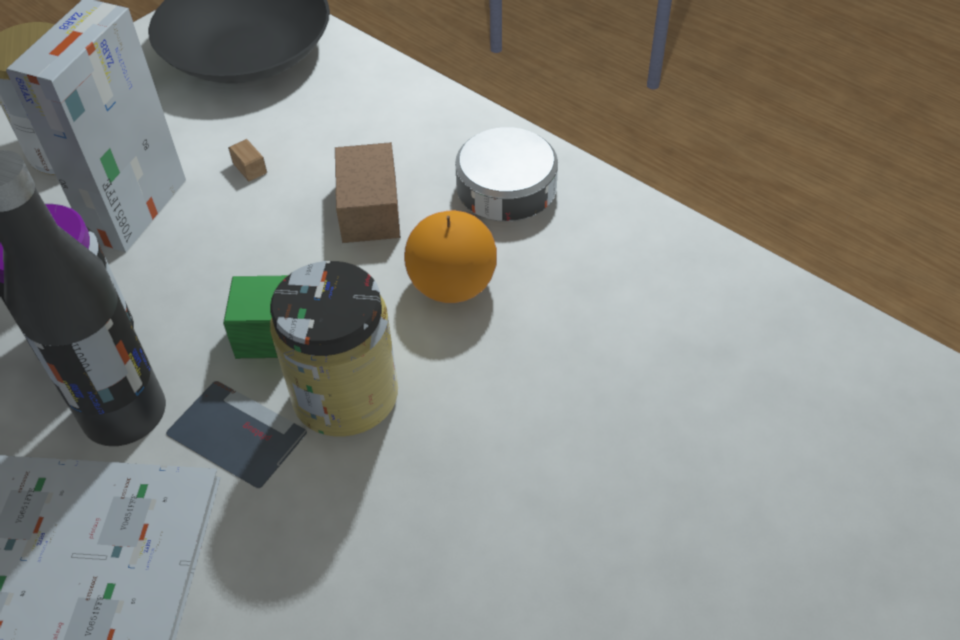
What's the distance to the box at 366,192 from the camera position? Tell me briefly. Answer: Close to 78.9 cm.
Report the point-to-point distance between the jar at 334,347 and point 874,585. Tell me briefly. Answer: The distance is about 36.6 cm.
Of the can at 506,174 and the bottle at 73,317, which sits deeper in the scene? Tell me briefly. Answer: The can is farther.
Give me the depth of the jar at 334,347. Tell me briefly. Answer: Approximately 61.4 cm.
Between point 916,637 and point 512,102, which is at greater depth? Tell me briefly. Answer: Point 512,102.
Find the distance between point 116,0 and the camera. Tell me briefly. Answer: Its depth is about 249.6 cm.
